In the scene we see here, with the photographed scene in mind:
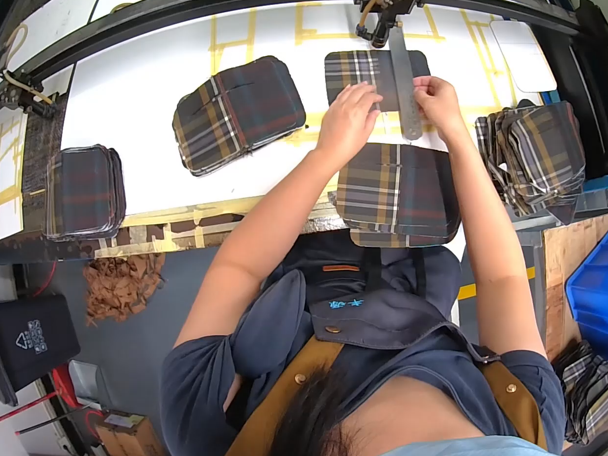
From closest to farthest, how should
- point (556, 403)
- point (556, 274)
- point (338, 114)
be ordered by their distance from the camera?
point (556, 403)
point (338, 114)
point (556, 274)

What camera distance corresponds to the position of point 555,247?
1.602 ft

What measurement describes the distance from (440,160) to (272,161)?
27.9 centimetres

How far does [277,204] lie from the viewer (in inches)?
16.32

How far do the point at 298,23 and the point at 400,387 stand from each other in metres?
0.594

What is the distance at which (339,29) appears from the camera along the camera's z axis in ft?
1.566

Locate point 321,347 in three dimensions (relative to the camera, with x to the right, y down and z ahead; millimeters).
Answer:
(13, 109, 261)

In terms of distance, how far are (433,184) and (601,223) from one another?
532 millimetres

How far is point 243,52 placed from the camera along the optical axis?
0.482 meters

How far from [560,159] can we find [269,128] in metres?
0.496

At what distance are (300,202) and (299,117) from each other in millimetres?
141

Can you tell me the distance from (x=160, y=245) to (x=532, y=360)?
550 mm

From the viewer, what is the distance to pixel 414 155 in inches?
18.31

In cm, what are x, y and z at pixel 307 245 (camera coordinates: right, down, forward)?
(0.7, 3.6, 63.5)

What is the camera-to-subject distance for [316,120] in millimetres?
474

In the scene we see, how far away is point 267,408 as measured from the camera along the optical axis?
7.61 inches

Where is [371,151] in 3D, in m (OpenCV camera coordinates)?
(0.108, -0.124, 0.468)

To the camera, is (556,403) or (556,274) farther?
(556,274)

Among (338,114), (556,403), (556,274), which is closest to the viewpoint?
(556,403)

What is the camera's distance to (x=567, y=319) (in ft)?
1.579

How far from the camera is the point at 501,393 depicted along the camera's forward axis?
8.40 inches

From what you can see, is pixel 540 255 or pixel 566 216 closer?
pixel 566 216
